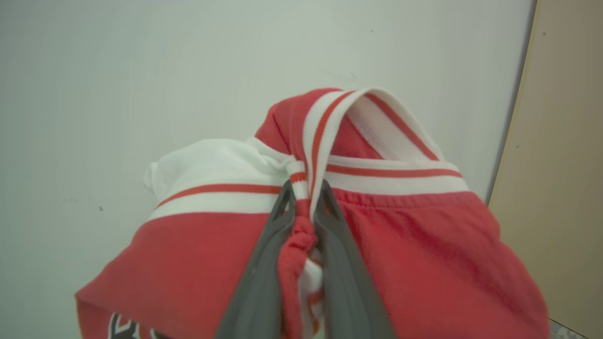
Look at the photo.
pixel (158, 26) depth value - 0.316m.
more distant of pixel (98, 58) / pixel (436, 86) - Pixel (436, 86).
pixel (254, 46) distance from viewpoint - 0.353m.
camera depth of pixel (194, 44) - 0.337m.
